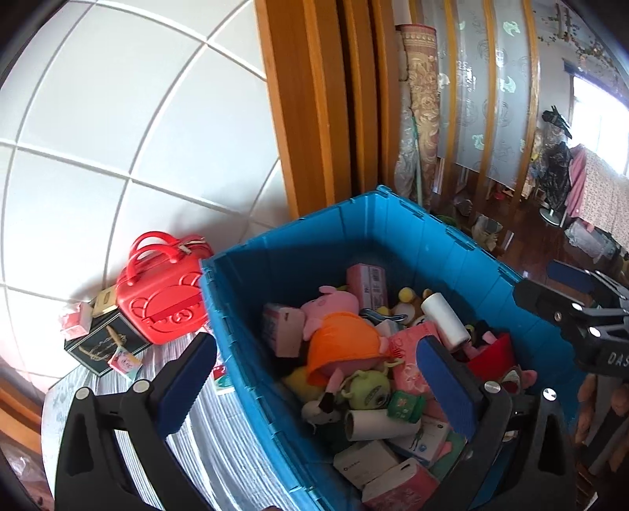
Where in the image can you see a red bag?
(161, 299)

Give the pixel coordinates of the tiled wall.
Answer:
(118,118)

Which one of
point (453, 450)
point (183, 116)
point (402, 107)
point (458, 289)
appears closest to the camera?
point (453, 450)

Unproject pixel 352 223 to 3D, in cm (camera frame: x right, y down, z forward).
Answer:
(8.5, -9.2, 51.8)

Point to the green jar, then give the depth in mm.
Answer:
(405, 405), 251 mm

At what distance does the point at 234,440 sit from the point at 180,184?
2.210ft

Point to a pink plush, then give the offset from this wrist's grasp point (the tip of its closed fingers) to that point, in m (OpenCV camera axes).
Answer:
[338, 350], offset (0.035, 0.085, 0.197)

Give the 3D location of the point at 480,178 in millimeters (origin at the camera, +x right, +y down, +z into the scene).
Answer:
(874, -461, 985)

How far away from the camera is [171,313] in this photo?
1.769 ft

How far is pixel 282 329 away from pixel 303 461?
0.250 meters

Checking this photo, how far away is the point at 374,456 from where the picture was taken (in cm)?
25.7

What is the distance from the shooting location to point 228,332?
0.895 feet

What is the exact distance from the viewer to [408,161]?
909 millimetres

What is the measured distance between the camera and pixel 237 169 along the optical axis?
0.675 meters

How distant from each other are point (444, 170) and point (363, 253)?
98.1 cm

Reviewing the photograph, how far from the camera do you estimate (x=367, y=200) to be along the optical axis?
1.649 ft

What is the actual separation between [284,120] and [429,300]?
56.7cm

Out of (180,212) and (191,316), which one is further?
(180,212)

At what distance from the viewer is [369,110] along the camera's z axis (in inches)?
26.33

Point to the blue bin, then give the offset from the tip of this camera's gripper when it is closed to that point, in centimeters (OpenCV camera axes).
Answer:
[393, 224], offset (17.2, -12.4, 36.5)

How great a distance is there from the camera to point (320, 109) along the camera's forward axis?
1.951ft

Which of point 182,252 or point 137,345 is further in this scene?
point 137,345
